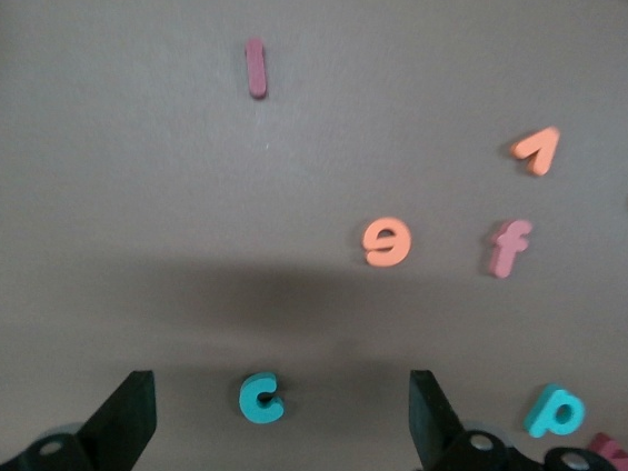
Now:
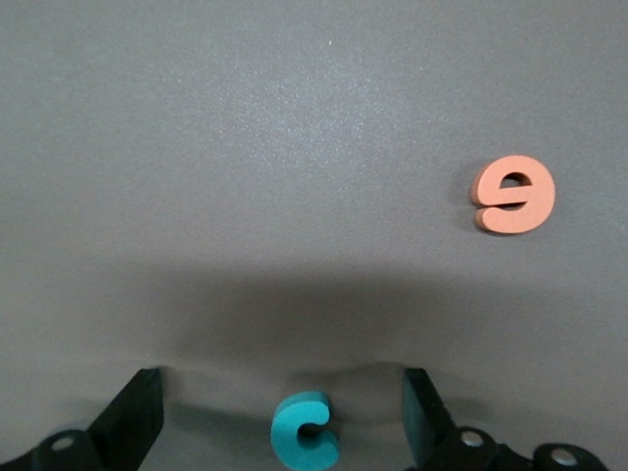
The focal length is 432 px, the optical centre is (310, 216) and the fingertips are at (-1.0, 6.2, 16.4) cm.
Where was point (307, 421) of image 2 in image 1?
[263, 391]
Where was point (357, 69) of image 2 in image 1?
[285, 161]
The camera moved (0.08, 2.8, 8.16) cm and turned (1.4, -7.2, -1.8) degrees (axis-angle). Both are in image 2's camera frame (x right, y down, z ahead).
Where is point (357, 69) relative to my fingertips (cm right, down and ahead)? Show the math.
Match in image 1: (285, 161)
Lens distortion: small
Without the rotation = (285, 161) rotated by (-1.4, 7.2, 1.8) degrees = (341, 172)
Parallax in y = 172 − 69 = 103 px
Pixels from centre = 172 − 216 = -44 px
Depth = (focal length × move down − pixels from centre × move ahead) / parallax = (432 × 2.8 − (-44) × 8.16) / 103 = (1209.6 − (-359.04)) / 103 = 1568.64 / 103 = 15.2 cm
Right of the camera = (x − centre x) × depth / focal length = (357 − 310) × 15.2 / 432 = 1.7 cm
Down from the camera = (y − centre y) × depth / focal length = (69 − 216) × 15.2 / 432 = -5.2 cm
Offset = (right, down, depth) − fingertips = (1.7, -5.2, 15.2) − (-1.0, 6.2, 16.4) = (2.7, -11.4, -1.2) cm
Is that point where the fingertips would close? no
